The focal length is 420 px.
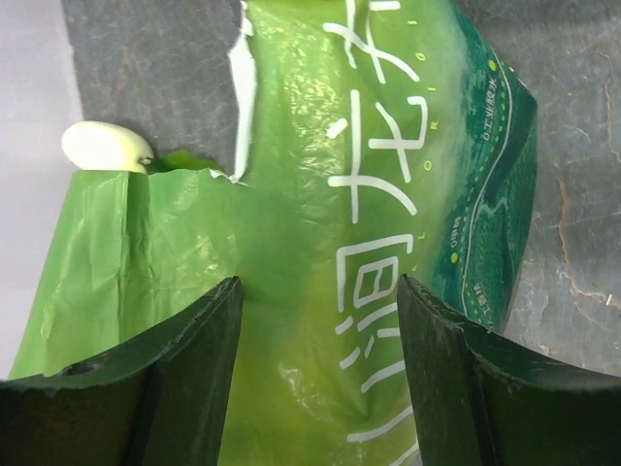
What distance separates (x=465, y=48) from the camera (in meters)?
0.165

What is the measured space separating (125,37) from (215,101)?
14.2 centimetres

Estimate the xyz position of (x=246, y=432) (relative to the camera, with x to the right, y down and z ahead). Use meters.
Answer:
(-0.022, 0.069, 0.144)

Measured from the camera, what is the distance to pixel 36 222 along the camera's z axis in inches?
19.71

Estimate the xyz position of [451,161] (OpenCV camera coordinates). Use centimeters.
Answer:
(5.7, -2.9, 16.7)

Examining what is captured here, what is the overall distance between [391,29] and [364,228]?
0.070 metres

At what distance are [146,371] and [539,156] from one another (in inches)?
11.27

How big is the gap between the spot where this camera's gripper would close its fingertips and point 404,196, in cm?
4.4

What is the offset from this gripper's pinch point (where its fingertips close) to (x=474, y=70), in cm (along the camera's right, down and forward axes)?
(6.4, -8.6, 2.0)

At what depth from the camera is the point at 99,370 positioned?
2.83 inches

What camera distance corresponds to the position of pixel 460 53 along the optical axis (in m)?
0.162

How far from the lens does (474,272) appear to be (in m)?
0.199

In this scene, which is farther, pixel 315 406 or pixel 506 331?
pixel 506 331

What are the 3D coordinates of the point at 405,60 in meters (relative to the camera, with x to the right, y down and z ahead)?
(0.033, -0.061, 0.146)

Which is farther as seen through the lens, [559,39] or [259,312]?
[559,39]

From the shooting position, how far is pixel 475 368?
0.073 meters

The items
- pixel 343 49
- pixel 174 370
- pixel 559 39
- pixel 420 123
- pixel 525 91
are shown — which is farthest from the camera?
pixel 559 39

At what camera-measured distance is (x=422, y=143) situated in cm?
15.4

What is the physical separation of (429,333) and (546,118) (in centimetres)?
23.2

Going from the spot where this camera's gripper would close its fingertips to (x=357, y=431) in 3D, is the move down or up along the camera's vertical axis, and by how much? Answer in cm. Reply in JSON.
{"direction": "down", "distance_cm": 5.1}

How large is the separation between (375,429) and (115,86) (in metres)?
0.474

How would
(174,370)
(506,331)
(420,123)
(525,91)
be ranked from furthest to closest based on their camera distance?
(506,331) > (525,91) > (420,123) > (174,370)

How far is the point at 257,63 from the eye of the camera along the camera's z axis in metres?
0.128

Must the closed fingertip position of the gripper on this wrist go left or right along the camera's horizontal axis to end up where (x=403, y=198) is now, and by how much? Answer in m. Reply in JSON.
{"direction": "right", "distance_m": 0.030}

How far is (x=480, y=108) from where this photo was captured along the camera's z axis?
17.5 centimetres

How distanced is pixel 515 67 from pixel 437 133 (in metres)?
0.161

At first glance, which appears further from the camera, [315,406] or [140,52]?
[140,52]
